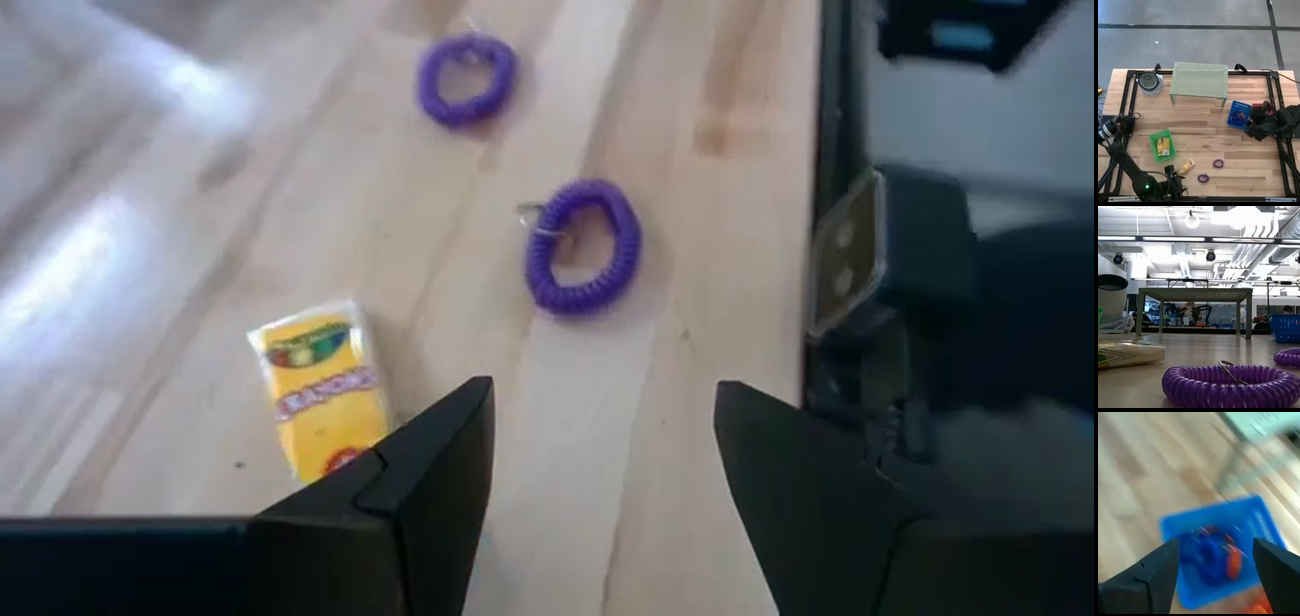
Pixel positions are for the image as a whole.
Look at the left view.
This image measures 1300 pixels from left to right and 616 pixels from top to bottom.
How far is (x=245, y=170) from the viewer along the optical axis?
24.4cm

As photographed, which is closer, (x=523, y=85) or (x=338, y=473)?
(x=338, y=473)

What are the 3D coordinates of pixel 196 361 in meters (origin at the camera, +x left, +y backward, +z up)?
(0.128, -0.199, -0.018)

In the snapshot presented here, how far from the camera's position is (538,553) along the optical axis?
6.47 inches

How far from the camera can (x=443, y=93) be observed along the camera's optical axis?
10.32 inches

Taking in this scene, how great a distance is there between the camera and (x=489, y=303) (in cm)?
20.7

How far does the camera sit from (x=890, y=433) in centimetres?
14.7

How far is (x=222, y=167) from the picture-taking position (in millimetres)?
245

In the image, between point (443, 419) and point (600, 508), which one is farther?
point (600, 508)

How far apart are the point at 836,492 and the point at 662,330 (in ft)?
0.437

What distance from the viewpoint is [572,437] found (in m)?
0.181

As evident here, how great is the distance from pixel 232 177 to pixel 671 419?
0.212 meters

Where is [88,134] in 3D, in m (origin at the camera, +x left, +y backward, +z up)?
(0.218, -0.258, 0.084)

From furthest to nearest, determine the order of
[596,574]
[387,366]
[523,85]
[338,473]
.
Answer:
[523,85]
[387,366]
[596,574]
[338,473]

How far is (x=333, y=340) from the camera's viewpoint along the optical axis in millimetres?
183

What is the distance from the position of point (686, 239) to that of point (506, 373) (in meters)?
0.089

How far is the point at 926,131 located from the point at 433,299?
227 millimetres
